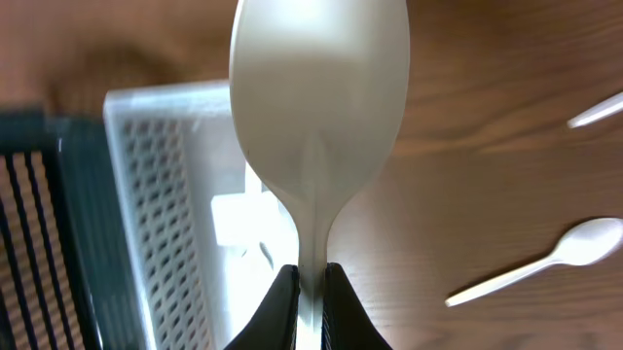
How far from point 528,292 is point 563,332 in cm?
5.3

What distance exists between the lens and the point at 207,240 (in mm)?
304

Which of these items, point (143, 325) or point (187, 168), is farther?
point (187, 168)

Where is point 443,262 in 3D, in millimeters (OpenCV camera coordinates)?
(127, 85, 297)

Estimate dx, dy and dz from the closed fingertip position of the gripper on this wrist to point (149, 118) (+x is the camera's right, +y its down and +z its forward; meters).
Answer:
(-0.121, -0.077, 0.144)

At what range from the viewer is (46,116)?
21.0 centimetres

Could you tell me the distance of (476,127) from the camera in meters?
0.27

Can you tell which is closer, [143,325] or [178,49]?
[143,325]

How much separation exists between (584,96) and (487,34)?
98 millimetres

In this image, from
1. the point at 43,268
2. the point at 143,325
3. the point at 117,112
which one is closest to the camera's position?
the point at 117,112

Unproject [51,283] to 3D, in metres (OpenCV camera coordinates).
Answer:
(-0.234, 0.100, 0.284)

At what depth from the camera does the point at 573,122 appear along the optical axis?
0.27m

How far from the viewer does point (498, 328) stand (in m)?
0.30

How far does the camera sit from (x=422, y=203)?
0.948 feet

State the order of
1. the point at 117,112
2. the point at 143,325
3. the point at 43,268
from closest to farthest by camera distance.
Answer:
the point at 117,112, the point at 143,325, the point at 43,268

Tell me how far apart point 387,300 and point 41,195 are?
33.3 centimetres

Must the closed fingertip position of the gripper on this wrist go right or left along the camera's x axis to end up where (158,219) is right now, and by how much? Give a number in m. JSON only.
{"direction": "left", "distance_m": 0.118}

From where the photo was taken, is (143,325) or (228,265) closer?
(143,325)

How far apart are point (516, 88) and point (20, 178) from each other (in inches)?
16.65

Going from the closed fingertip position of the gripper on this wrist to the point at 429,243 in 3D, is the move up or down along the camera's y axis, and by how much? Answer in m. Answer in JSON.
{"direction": "down", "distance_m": 0.031}

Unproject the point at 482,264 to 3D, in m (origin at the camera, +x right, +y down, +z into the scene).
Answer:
(0.163, 0.086, 0.294)

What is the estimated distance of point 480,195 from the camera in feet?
0.93

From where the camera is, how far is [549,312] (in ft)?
0.97

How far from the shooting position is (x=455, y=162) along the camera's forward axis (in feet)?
0.92

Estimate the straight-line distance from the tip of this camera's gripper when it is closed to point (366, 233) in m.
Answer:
0.21

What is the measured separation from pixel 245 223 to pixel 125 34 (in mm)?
204

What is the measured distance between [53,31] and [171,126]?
0.15 metres
